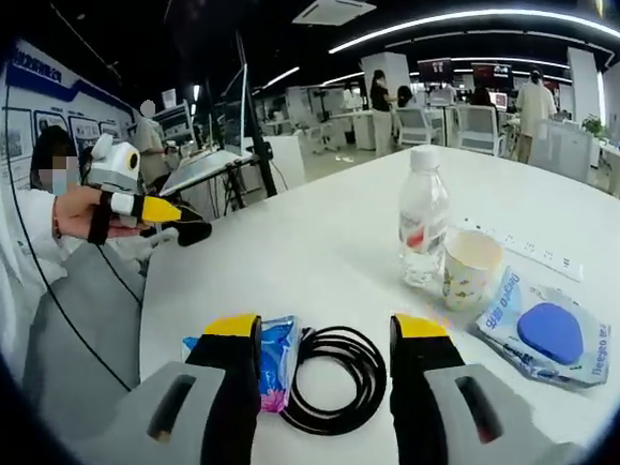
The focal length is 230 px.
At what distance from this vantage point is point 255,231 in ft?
1.638

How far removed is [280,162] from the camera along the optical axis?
2.016 meters

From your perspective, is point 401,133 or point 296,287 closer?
point 296,287

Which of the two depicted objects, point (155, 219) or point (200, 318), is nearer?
point (155, 219)

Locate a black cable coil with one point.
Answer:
(330, 378)

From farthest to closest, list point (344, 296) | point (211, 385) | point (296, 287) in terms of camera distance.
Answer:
point (296, 287) → point (344, 296) → point (211, 385)

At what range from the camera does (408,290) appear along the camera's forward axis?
270 millimetres

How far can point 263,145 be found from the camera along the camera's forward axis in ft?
2.239

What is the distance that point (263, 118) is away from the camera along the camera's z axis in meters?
4.649

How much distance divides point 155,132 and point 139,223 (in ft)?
8.098

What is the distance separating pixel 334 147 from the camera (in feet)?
15.026

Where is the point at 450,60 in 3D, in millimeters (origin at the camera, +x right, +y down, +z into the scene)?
(1948, -2371, 2009)

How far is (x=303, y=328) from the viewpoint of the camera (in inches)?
9.68

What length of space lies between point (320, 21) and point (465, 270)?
380.2cm

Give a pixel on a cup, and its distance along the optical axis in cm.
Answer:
(471, 269), 17.5 cm

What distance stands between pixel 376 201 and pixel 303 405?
0.446 metres

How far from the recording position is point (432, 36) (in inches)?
119.08

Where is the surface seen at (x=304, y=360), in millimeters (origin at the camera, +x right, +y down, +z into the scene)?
(-7, 138, 216)

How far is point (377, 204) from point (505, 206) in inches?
12.36
